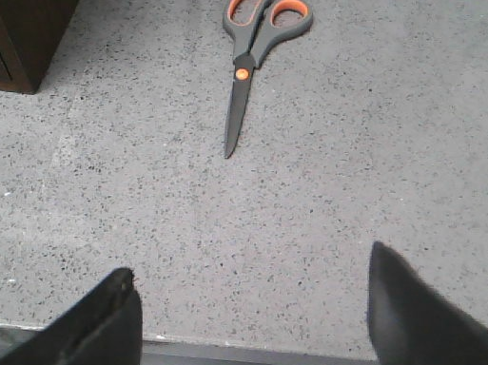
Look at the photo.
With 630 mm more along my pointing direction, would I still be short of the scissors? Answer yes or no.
No.
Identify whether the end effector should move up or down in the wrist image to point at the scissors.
Up from the camera's view.
